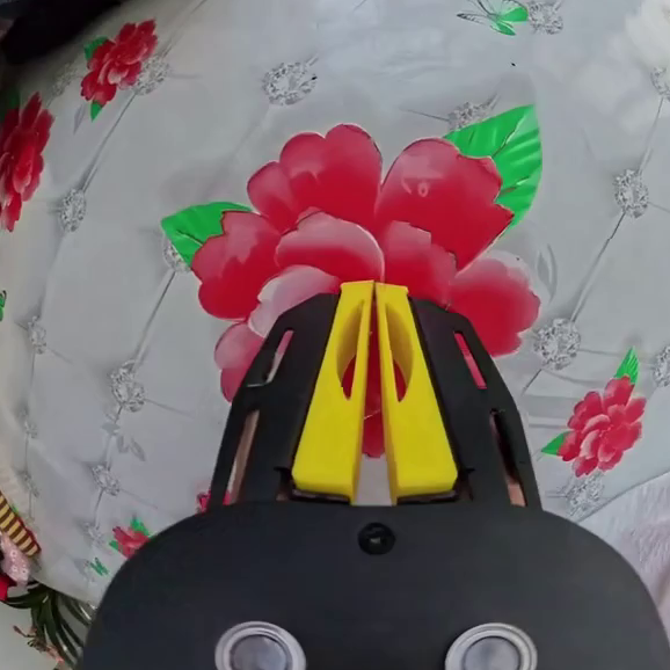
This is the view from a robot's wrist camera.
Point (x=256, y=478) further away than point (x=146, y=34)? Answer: Nope.
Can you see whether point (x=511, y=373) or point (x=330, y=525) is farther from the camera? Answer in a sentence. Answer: Of the pair point (x=511, y=373) and point (x=330, y=525), the one farther out is point (x=511, y=373).
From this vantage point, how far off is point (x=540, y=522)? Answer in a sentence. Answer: The camera sees point (x=540, y=522) at a depth of 4.8 cm.
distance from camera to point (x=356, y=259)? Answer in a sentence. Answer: Point (x=356, y=259) is at a depth of 16.6 cm.
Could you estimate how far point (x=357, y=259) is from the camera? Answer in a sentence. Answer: Seen from the camera, point (x=357, y=259) lies at a depth of 16.6 cm.
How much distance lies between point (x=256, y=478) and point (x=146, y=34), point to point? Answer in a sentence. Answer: distance from point (x=256, y=478) to point (x=146, y=34) is roughly 29.3 cm
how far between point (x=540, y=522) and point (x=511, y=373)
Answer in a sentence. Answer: In the real scene, point (x=540, y=522) and point (x=511, y=373) are separated by 13.7 cm, point to point.
